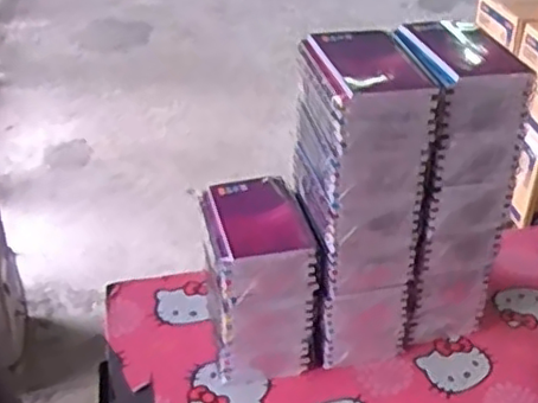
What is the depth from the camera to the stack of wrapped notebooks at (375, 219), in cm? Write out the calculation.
Opposite edges: (370, 30), (351, 364)
True size parallel to the image plane ≈ 34.5 cm
Size in pixels = √((370 − 351)² + (364 − 30)²) = 335 px
Focal length ≈ 760 px
Depth = focal length × true size ÷ size in pixels = 760 × 34.5 ÷ 335 = 78.3 cm
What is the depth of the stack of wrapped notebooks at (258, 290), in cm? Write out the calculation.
Opposite edges: (254, 177), (272, 379)
True size parallel to the image plane ≈ 21.1 cm
Size in pixels = √((272 − 254)² + (379 − 177)²) = 203 px
Depth = focal length × true size ÷ size in pixels = 760 × 21.1 ÷ 203 = 79.0 cm
